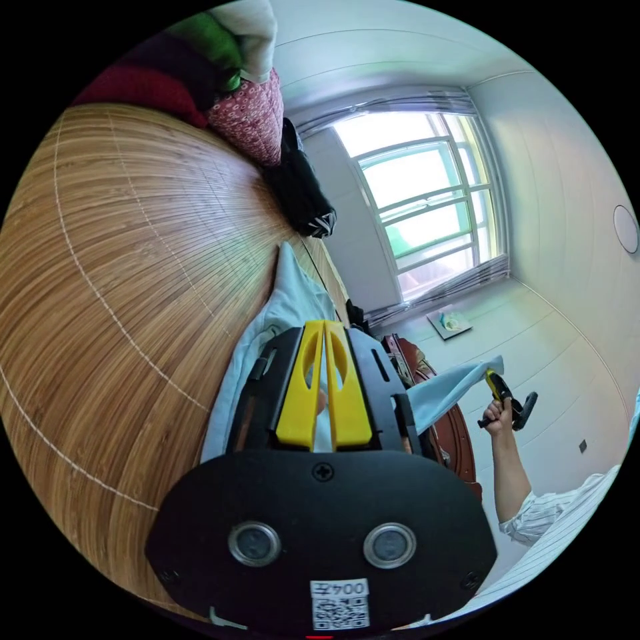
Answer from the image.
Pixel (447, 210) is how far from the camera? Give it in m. roughly 1.784 metres
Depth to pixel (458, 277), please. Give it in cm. roughly 213.5 centimetres
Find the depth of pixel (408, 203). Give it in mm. roughly 1803 millimetres
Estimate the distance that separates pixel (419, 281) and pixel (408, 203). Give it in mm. roughly 1070 millimetres
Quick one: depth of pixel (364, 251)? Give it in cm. roughly 208.7 centimetres
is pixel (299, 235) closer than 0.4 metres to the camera no
